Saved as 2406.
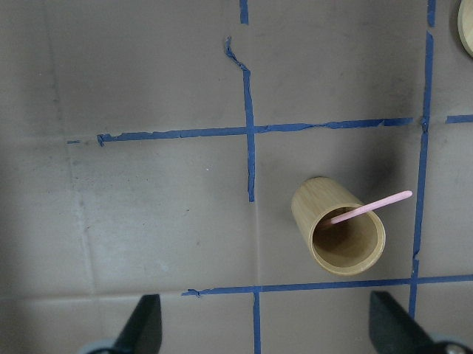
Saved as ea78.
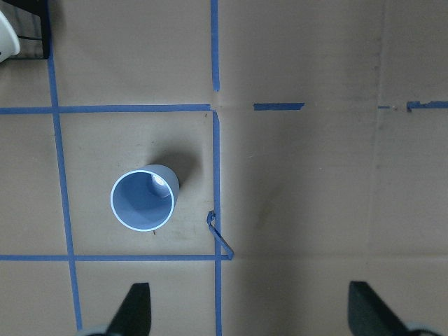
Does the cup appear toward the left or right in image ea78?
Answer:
left
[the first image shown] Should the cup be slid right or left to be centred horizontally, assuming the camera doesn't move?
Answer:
left
